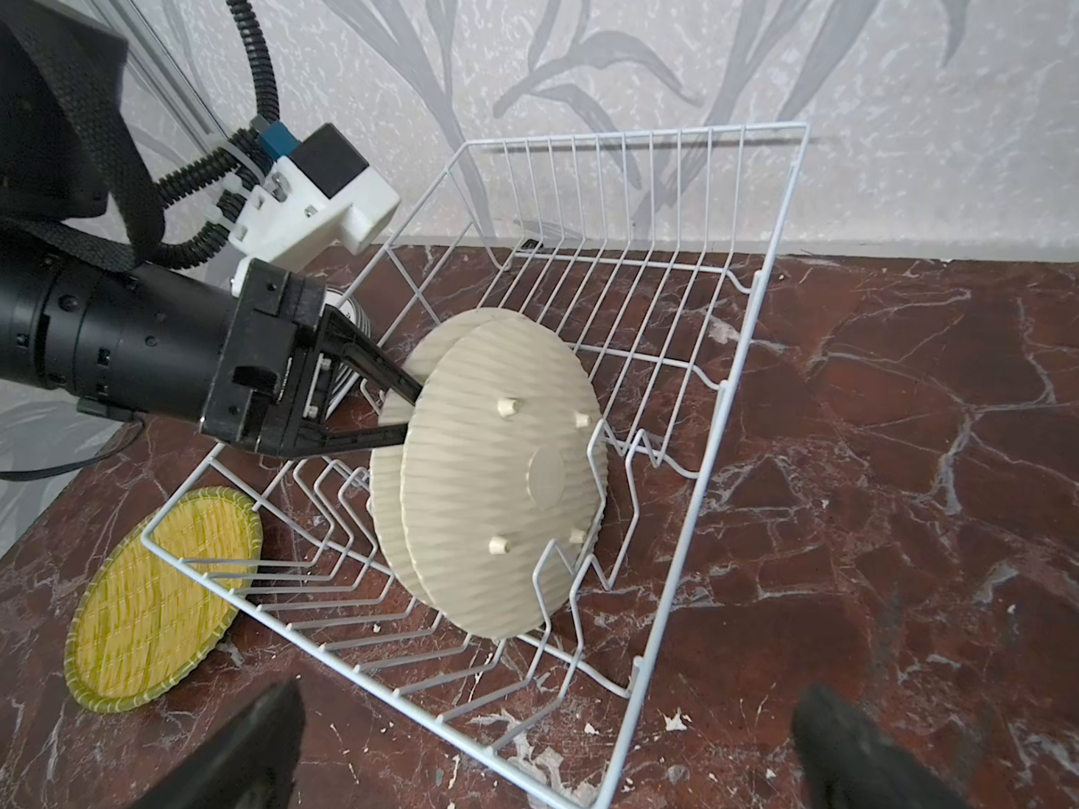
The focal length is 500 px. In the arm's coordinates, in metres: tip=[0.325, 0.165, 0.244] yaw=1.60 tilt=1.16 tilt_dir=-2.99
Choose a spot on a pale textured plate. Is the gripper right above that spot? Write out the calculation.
Pale textured plate: at (497, 477)
Where the gripper would land: (664, 802)
Error right in the picture ≈ -0.060 m
Error up in the picture ≈ 0.130 m
Picture right, in the arm's axes = (cos(yaw), sin(yaw)) = (cos(1.60), sin(1.60)) = (-0.029, 1.000)
Picture up, in the arm's axes = (-sin(yaw), cos(yaw)) = (-1.000, -0.029)
Move = error right × picture right + error up × picture up = -0.060 × (-0.029, 1.000) + 0.130 × (-1.000, -0.029) = (-0.128, -0.064) m
New position = tip + move = (0.325, 0.165) + (-0.128, -0.064) = (0.197, 0.101) m
Distance to move = √((-0.128)² + (-0.064)²) = 0.143 m
Lined up (within 0.02 m)? 0.143 ≥ 0.02, so no
